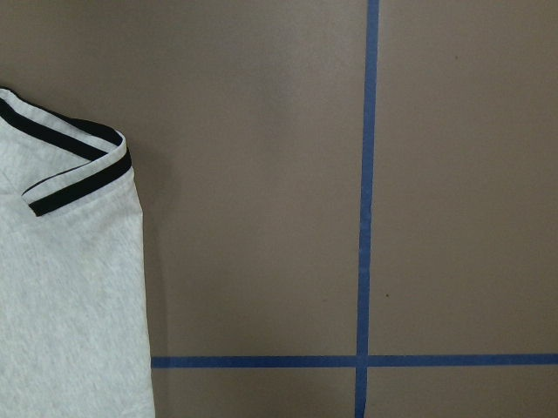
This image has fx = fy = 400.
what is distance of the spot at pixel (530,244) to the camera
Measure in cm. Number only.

35.7

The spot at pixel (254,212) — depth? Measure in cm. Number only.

34.0

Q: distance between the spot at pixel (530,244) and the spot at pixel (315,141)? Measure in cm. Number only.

21.3

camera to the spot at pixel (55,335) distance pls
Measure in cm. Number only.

32.3

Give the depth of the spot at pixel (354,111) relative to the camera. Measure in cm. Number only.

34.4

